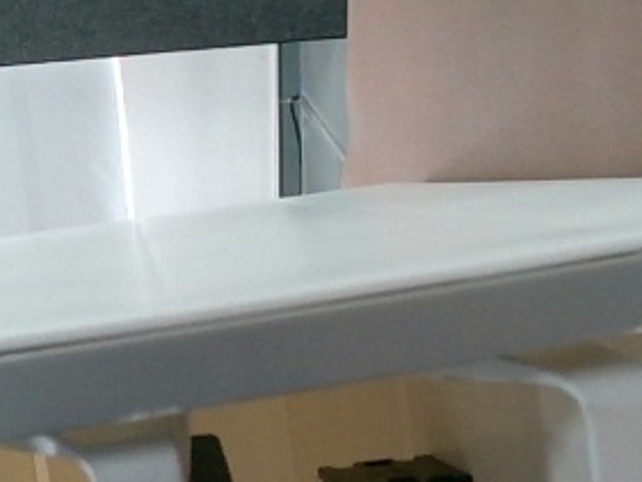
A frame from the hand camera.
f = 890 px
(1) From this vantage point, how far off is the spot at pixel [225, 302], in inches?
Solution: It's about 4.6 inches away.
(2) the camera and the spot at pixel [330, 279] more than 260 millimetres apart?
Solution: No.
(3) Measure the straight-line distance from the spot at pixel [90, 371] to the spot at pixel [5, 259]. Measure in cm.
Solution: Just about 17.9 centimetres.
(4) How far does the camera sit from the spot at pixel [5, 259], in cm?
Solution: It's about 27.4 centimetres away.
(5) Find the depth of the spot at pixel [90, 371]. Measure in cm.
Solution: It's 11.1 centimetres away.
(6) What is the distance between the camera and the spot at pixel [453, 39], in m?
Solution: Its depth is about 0.409 metres.
